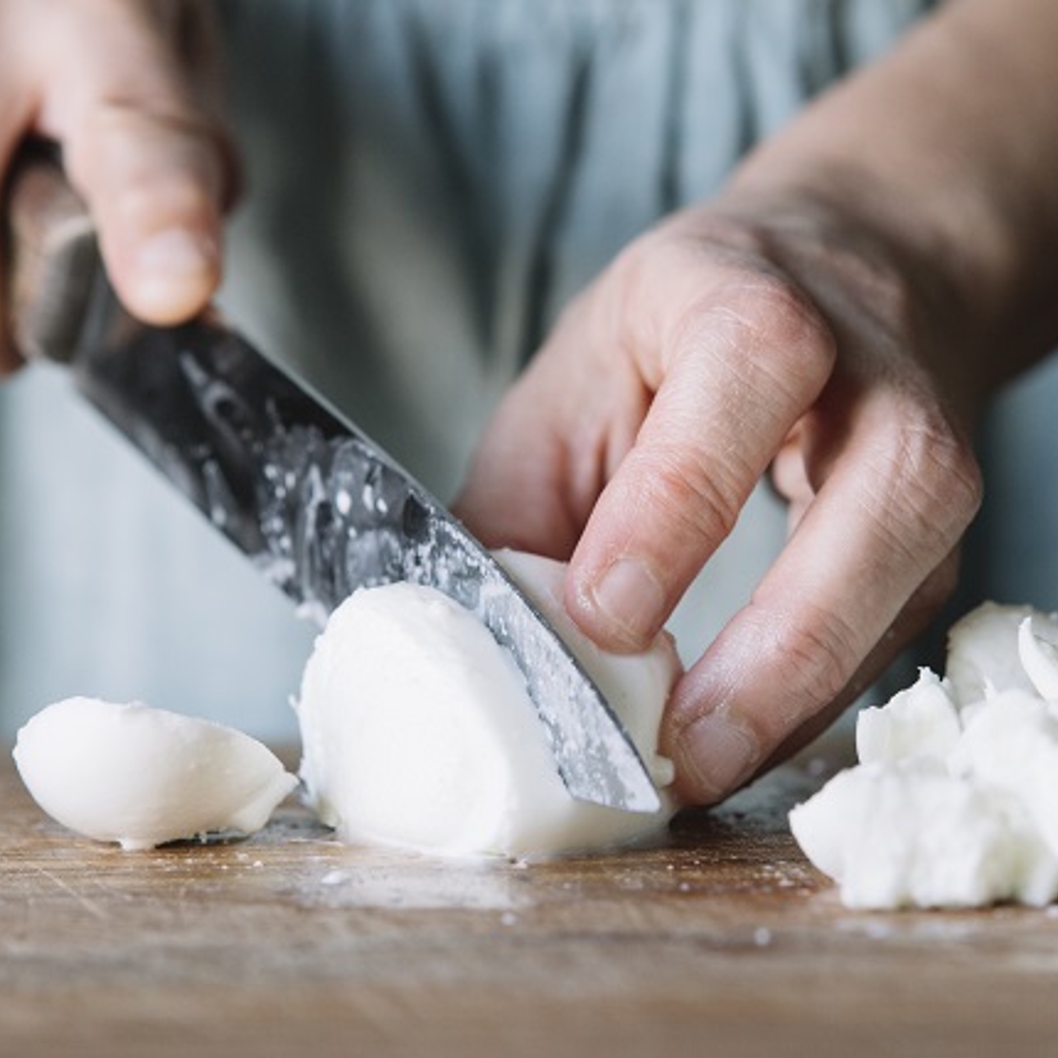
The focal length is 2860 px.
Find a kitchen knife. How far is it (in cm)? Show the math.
Location: (286, 471)
Opposite edges: (6, 220), (655, 791)
Apparent span = sqrt((655 - 6)**2 + (791 - 220)**2) = 864 px
Physical span ~ 17.2 cm
Depth = focal length * physical span / apparent span = 2860 * 17.2 / 864 = 56.9 cm
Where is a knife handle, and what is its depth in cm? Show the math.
Location: (47, 257)
Opposite edges: (43, 143), (55, 362)
Apparent span = sqrt((55 - 43)**2 + (362 - 143)**2) = 219 px
Physical span ~ 4.9 cm
Depth = focal length * physical span / apparent span = 2860 * 4.9 / 219 = 64.0 cm
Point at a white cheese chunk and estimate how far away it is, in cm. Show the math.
Location: (461, 729)
Opposite edges: (298, 700), (672, 773)
Apparent span = sqrt((672 - 298)**2 + (773 - 700)**2) = 381 px
Physical span ~ 6.6 cm
Depth = focal length * physical span / apparent span = 2860 * 6.6 / 381 = 49.5 cm
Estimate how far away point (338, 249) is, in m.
0.781
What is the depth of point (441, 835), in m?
0.497
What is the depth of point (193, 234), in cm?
59.4
